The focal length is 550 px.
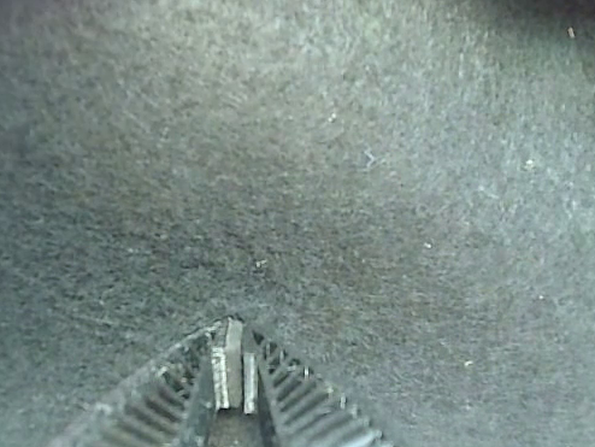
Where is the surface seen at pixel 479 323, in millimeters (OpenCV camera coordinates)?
(48, 26, 147)

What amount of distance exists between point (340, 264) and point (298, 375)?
0.117 ft

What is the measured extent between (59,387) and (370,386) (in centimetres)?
7.6

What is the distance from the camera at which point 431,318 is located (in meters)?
0.144

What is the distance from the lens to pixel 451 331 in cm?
14.5

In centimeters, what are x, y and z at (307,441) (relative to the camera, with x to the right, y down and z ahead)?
(0.2, 3.9, 9.7)

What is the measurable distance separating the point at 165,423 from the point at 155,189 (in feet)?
0.186

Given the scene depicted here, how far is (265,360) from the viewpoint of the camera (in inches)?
4.65

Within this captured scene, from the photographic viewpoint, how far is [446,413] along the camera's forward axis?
0.475 feet

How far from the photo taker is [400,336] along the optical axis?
14.3 cm

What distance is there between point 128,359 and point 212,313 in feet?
0.074

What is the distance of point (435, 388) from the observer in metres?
0.144

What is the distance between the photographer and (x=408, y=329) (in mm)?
143

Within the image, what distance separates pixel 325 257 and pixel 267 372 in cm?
3.6

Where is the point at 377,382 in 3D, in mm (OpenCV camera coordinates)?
(20, 41, 140)

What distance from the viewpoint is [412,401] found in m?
0.143

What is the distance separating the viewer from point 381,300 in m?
0.142
